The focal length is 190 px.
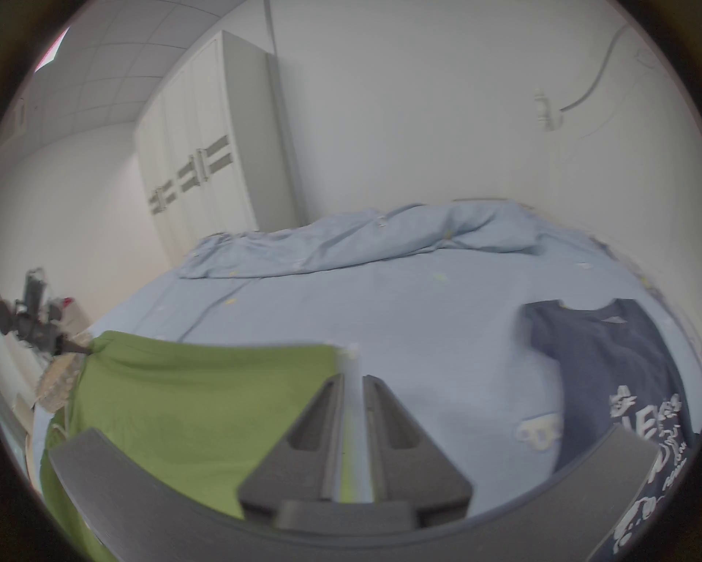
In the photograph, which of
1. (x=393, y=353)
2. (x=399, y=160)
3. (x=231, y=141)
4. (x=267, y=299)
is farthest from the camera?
(x=399, y=160)

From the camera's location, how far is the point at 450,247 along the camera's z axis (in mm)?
430

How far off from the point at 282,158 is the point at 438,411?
1.636m

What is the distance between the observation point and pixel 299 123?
1130 mm

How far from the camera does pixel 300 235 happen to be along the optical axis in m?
0.551

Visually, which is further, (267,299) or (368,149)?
(368,149)

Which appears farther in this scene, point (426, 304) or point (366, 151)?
point (366, 151)

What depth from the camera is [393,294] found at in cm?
30.4

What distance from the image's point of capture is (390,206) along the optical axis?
1.270 metres

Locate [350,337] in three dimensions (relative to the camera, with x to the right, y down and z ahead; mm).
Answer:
(0, 72, 235)

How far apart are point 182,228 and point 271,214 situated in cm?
94.9

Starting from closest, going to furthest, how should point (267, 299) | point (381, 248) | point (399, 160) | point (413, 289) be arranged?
1. point (413, 289)
2. point (267, 299)
3. point (381, 248)
4. point (399, 160)

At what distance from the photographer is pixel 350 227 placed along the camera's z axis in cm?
50.3

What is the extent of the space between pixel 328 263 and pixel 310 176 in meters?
1.194

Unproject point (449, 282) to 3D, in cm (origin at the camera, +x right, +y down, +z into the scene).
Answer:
(16.8, 0.3, 30.2)

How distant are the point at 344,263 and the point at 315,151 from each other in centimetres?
122.6

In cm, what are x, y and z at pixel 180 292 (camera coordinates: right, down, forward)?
(-57.2, 3.8, 50.5)

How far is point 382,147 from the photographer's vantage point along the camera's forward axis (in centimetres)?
109.4

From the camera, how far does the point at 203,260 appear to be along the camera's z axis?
67.4 centimetres

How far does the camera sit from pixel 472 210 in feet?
1.364

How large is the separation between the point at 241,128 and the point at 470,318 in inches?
55.99

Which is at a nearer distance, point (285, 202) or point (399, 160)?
point (399, 160)

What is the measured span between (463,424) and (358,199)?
1.397 metres
